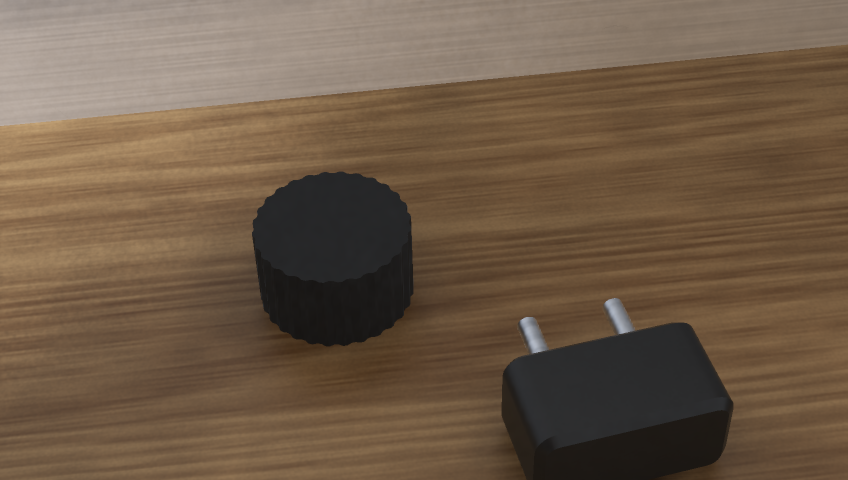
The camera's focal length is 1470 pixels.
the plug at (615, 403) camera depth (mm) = 280
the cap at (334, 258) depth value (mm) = 311
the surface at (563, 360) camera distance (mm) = 288
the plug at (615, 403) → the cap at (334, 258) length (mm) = 69
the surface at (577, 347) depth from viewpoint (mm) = 291
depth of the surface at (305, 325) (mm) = 317
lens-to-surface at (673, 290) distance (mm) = 330
